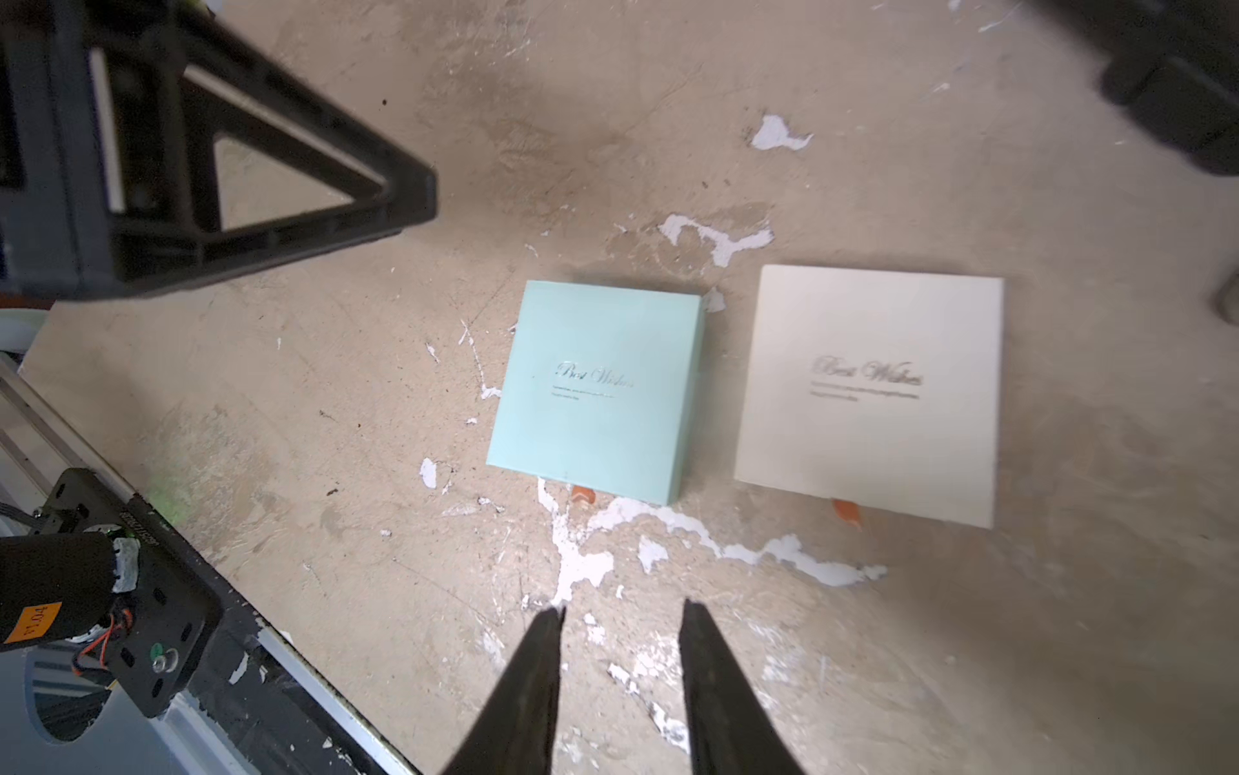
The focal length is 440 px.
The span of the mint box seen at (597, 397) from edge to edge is 96 millimetres.
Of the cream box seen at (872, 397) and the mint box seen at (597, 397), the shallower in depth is the cream box.
